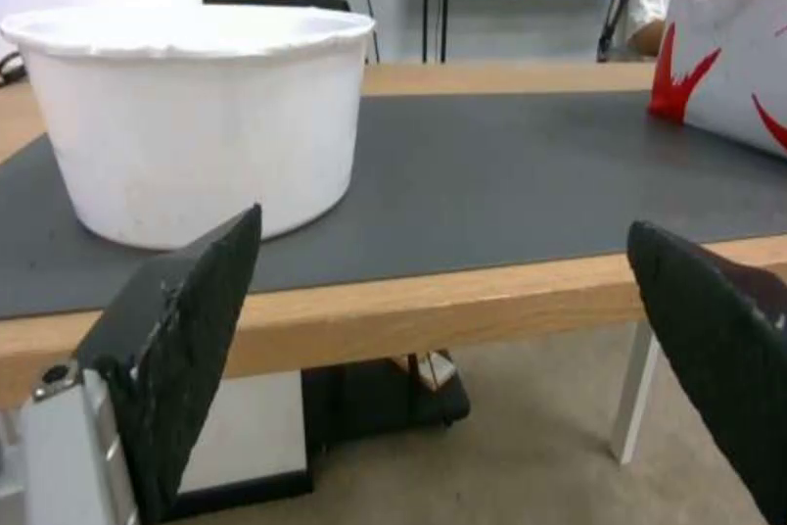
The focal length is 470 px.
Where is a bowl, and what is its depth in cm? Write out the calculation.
Location: (196, 130)
Opposite edges: (47, 129), (357, 122)
Apparent size = sqrt((357 - 47)^2 + (129 - 122)^2) = 310 px
True size ≈ 18.6 cm
Distance from the camera = focal length * true size / apparent size = 470 * 18.6 / 310 = 28.2 cm
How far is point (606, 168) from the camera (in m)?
0.434
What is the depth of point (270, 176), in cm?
29.9
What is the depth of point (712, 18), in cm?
47.0
